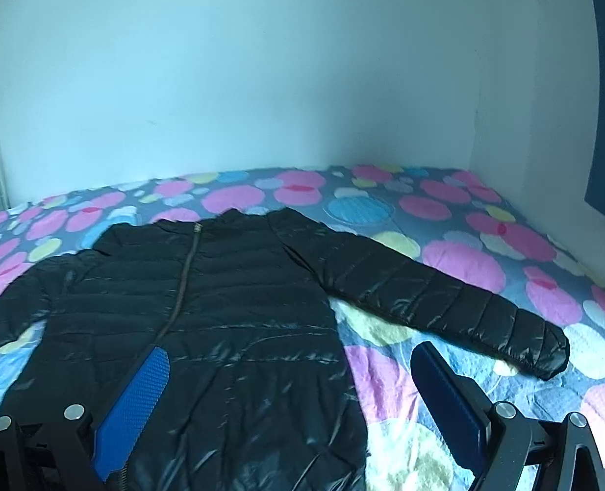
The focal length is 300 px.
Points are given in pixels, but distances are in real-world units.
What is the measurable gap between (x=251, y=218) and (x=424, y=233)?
35.1 cm

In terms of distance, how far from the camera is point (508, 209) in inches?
28.62

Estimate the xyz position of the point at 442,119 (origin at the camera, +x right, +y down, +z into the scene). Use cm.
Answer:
(49.3, -44.7, 91.2)

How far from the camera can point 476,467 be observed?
0.053 meters

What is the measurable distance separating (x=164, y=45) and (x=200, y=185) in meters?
0.476

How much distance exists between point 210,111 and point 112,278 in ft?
2.052

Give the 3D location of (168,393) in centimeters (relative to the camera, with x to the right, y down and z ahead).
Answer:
(-12.0, 13.2, 22.7)

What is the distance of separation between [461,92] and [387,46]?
0.318 m

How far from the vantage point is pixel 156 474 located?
160 millimetres

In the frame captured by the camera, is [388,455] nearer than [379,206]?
Yes

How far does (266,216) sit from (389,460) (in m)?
0.475

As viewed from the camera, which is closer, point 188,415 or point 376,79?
point 188,415

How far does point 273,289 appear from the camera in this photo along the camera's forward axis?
39.3 centimetres

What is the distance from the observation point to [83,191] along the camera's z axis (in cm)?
85.0

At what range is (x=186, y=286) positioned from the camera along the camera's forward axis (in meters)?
0.414

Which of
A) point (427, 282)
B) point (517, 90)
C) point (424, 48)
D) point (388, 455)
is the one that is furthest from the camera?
point (424, 48)

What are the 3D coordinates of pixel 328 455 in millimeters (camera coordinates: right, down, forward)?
(22, 159, 188)

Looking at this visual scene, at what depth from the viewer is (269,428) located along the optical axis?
21.2 cm

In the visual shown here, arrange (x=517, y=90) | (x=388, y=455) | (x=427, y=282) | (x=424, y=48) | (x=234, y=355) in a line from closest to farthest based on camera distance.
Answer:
1. (x=388, y=455)
2. (x=234, y=355)
3. (x=427, y=282)
4. (x=517, y=90)
5. (x=424, y=48)

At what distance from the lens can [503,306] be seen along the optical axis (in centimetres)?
35.1

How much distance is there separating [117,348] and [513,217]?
0.909 meters

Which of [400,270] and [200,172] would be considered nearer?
[400,270]

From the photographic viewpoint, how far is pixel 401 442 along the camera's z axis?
0.221m
